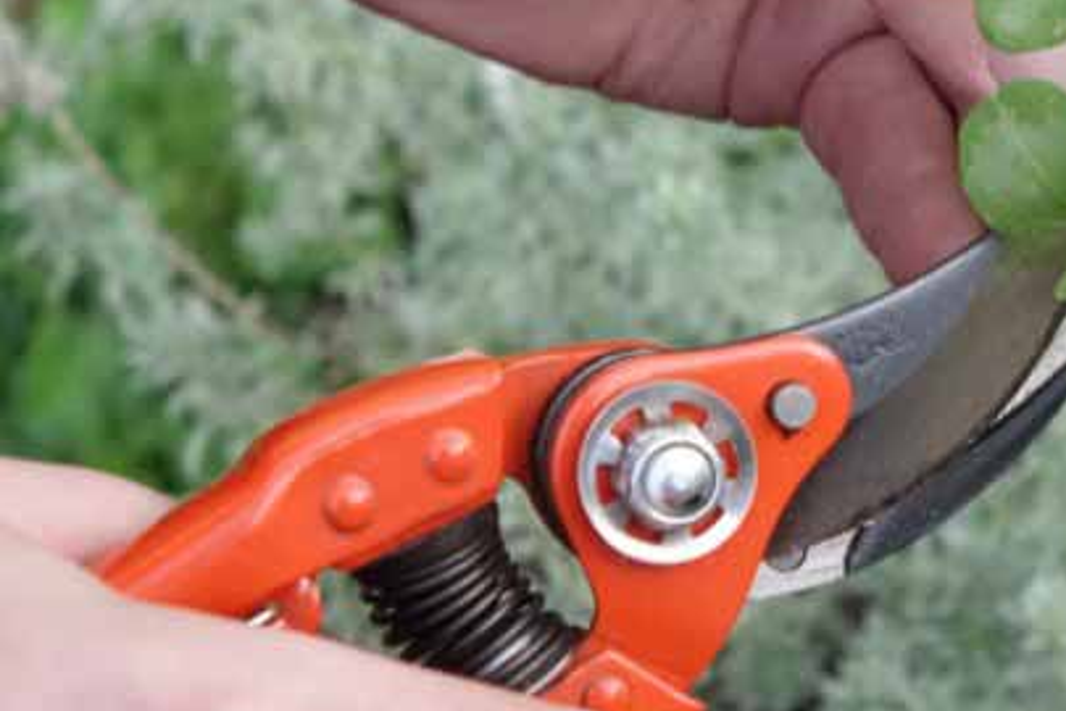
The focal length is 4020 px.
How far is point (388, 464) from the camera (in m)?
0.475
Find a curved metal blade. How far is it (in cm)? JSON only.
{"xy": [943, 372], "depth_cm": 50.3}
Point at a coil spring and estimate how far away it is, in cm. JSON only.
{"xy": [467, 609], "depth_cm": 48.6}
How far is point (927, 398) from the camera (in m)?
0.504
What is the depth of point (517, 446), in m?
0.492
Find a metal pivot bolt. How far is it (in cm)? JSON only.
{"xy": [667, 472], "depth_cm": 48.7}
